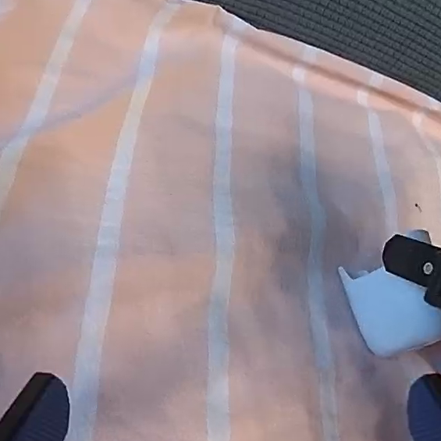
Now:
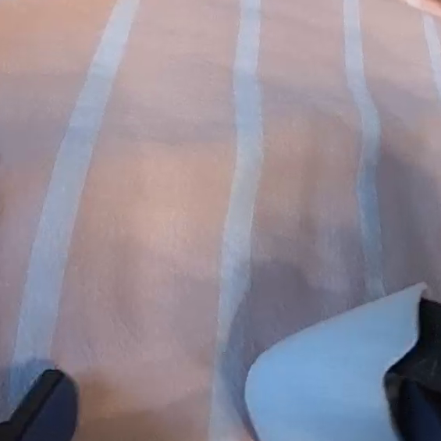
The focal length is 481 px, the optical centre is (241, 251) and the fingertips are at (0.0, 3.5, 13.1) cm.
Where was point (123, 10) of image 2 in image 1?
[126, 140]
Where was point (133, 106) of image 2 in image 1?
[139, 223]
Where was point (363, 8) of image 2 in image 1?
[316, 114]
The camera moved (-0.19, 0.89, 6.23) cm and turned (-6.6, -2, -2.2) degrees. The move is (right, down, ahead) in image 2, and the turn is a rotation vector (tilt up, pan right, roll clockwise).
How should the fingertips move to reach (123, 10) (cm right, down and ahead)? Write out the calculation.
In image 1: (126, 140)
Lens distortion: too large to triangulate
Estimated depth: about 16.4 cm
Right of the camera: about -4.5 cm
Down from the camera: about -9.2 cm
Offset = (right, down, depth) - fingertips = (-4.5, -9.2, 16.4) - (0.0, 3.5, 13.1) = (-4.5, -12.7, 3.3) cm
Would closing now pinch that exact spot? no
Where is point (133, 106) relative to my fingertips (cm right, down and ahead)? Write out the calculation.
In image 1: (139, 223)
Lens distortion: too large to triangulate
Estimated depth: about 14.8 cm
Right of the camera: about -3.5 cm
Down from the camera: about -4.7 cm
Offset = (right, down, depth) - fingertips = (-3.5, -4.7, 14.8) - (0.0, 3.5, 13.1) = (-3.5, -8.2, 1.7) cm
Would closing now pinch that exact spot? no
